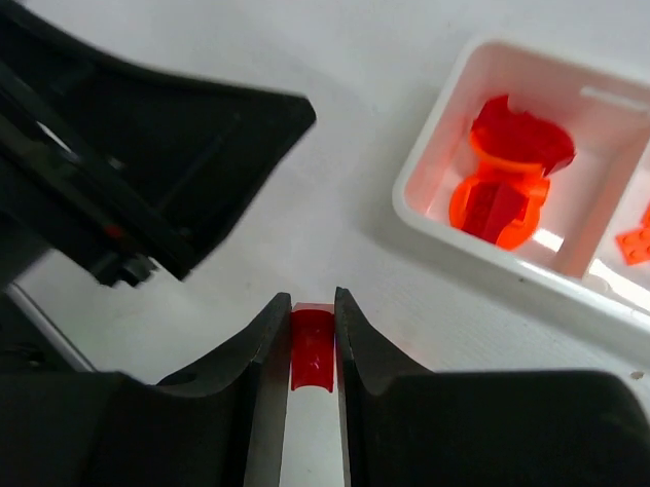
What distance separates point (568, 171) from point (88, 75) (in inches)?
8.85

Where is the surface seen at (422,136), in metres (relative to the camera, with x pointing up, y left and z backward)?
(0.049, -0.044, -0.183)

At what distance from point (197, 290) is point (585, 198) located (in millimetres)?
238

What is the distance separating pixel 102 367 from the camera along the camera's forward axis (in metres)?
0.284

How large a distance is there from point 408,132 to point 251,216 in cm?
11.4

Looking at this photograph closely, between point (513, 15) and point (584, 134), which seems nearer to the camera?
point (584, 134)

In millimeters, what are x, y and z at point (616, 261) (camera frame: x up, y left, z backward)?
(-9, -150, -206)

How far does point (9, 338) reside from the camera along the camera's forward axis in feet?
0.974

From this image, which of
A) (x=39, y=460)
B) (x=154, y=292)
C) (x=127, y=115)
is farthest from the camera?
(x=154, y=292)

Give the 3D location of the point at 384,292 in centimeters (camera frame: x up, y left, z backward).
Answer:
(-2.9, -3.5, -24.0)

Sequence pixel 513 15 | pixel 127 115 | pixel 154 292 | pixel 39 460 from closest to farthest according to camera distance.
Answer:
pixel 39 460
pixel 127 115
pixel 513 15
pixel 154 292

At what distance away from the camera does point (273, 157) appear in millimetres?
155

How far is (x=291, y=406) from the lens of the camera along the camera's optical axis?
24.5 centimetres

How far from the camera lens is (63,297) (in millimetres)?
301

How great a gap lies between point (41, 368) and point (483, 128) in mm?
324

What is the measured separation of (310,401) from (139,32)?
30.2 centimetres

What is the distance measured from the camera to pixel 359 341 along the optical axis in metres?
0.095

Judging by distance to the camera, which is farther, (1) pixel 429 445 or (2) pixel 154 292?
(2) pixel 154 292

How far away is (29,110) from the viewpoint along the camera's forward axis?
3.84 inches

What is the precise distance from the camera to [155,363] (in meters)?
0.273

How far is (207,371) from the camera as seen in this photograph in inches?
3.03

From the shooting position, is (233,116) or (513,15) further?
(513,15)

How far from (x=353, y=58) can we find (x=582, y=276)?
0.188 meters
